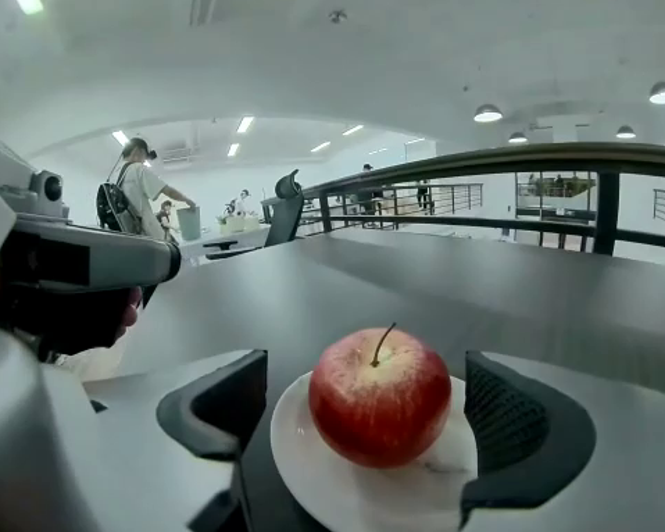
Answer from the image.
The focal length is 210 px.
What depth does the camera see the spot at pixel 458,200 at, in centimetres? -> 518.9 centimetres
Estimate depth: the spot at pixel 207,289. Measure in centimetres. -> 47.7 centimetres
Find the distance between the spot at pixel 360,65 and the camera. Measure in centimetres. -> 246.6 centimetres
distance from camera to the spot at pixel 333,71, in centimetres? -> 236.8 centimetres
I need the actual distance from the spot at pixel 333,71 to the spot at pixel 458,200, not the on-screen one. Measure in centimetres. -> 474.5 centimetres
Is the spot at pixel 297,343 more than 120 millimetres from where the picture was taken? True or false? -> True
